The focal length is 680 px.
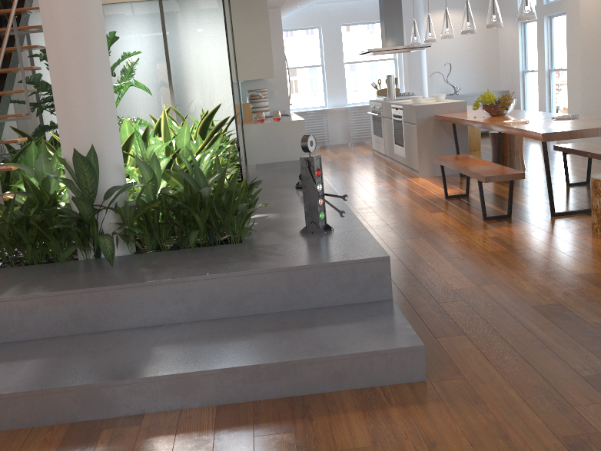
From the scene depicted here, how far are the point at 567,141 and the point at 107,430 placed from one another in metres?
8.72

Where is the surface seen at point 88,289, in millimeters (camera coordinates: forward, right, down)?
(3201, -994, 299)

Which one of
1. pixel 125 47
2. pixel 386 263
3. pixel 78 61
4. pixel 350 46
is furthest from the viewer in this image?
pixel 350 46

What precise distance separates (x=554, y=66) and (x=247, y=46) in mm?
5293

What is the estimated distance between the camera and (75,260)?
3.91 metres

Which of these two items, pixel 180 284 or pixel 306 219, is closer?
pixel 180 284

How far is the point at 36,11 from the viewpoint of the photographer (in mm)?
5580

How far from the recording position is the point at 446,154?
7.86m

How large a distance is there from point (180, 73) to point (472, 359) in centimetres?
585

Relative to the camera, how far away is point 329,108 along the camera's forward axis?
12.3 meters

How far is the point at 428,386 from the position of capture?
2.73 metres

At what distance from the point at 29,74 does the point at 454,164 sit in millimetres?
4862

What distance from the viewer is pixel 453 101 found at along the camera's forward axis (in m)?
7.93

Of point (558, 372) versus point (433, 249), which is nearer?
point (558, 372)

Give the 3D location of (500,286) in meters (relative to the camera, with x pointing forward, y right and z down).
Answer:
(3.84, 1.12, 0.34)

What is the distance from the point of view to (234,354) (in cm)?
283

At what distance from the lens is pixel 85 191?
365cm

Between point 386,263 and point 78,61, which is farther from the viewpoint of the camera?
point 78,61

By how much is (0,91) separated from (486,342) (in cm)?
396

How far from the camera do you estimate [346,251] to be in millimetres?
3439

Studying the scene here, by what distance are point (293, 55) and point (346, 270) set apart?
381 inches

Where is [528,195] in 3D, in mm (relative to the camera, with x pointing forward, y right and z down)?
(6300, 2103, -277)

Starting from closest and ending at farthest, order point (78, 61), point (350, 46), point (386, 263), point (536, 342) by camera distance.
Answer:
1. point (536, 342)
2. point (386, 263)
3. point (78, 61)
4. point (350, 46)
